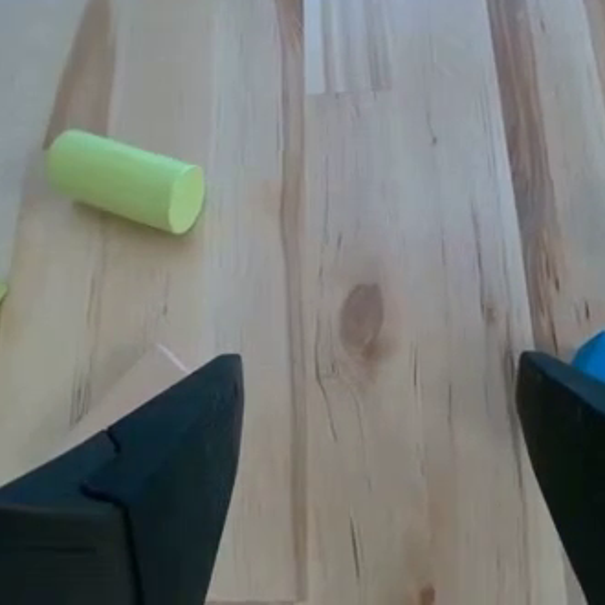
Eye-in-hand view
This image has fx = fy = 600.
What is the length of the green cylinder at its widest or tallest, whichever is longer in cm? Estimated 6.8 cm.
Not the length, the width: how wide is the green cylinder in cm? Approximately 2.9 cm.
